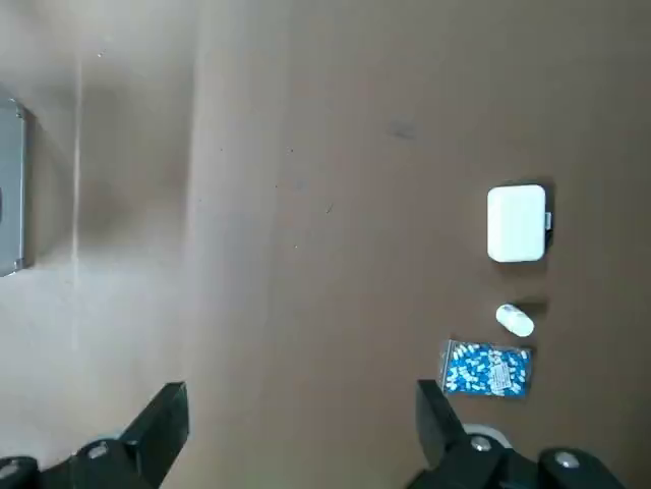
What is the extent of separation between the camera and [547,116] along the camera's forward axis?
0.56 m

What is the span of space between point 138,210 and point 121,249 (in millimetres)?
66

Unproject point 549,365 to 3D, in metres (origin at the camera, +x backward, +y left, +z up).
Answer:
(-0.622, -0.354, -0.189)

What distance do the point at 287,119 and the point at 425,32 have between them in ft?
0.74

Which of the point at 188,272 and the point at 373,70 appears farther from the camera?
the point at 188,272

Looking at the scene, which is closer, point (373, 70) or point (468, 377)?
point (373, 70)

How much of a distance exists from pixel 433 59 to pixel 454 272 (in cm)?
30.9

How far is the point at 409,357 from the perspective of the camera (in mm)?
618

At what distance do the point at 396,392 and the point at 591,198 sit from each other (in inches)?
16.48

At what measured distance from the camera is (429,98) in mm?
558

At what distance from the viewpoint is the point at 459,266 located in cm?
59.6

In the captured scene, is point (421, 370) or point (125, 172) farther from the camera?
point (421, 370)

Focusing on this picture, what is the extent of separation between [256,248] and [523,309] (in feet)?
1.38

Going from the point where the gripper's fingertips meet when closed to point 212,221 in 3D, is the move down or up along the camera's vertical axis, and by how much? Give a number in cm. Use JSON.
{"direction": "up", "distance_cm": 9.1}

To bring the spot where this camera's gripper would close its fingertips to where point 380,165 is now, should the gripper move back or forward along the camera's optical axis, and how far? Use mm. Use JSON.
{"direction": "forward", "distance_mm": 417}

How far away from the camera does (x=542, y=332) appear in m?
0.61

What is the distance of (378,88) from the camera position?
555mm

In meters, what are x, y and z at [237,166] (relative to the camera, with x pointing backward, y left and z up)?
(-0.572, 0.130, 0.116)

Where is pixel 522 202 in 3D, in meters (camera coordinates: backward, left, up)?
(-0.548, -0.273, 0.062)

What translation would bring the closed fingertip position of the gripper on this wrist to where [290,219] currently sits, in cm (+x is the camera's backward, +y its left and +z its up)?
(-42.9, 4.5, 9.4)

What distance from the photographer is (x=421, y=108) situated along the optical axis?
0.56 meters

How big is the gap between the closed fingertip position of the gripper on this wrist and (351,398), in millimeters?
512

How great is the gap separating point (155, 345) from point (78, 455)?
0.57 m

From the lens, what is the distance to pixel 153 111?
0.56m

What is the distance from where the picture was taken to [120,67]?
55.0 centimetres
